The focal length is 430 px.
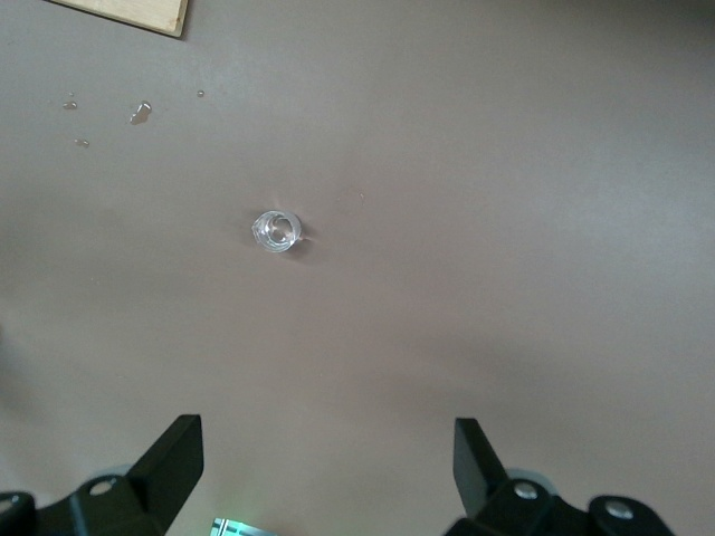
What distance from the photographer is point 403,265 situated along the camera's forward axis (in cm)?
56.9

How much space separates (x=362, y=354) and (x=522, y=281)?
0.769 ft

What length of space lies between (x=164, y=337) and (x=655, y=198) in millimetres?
675

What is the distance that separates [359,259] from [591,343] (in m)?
0.34

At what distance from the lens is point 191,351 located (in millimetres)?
599

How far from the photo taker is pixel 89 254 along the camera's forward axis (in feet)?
1.89

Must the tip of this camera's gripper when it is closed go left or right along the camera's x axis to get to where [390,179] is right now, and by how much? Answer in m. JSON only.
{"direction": "right", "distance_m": 0.049}

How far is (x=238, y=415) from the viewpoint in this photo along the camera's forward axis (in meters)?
0.61

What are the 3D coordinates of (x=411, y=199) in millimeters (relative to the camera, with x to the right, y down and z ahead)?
(65, -90, 553)

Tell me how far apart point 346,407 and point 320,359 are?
0.08 meters

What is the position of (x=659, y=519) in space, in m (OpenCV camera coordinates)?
(0.065, 0.054, 0.093)

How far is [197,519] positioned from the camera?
649mm

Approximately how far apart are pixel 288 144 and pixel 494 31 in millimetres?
283

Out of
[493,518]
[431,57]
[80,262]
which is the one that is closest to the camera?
[493,518]

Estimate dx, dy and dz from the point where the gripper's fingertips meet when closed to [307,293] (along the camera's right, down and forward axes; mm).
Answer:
(-59, -29, 415)

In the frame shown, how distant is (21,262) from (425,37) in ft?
1.99

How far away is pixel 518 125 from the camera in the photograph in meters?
0.53

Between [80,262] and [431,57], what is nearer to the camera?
[431,57]

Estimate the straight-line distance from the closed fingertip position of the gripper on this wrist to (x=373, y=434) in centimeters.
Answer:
48.6

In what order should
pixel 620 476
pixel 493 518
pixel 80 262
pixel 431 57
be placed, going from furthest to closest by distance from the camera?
1. pixel 620 476
2. pixel 80 262
3. pixel 431 57
4. pixel 493 518

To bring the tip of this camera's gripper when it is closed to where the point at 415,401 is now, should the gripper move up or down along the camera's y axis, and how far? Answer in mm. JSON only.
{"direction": "down", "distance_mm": 124}

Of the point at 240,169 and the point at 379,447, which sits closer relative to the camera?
the point at 240,169

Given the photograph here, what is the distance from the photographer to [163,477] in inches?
4.73

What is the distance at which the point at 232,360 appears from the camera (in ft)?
1.97

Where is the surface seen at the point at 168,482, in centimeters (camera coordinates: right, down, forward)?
(-5.5, 6.1, 12.3)

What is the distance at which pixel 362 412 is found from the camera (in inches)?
24.00
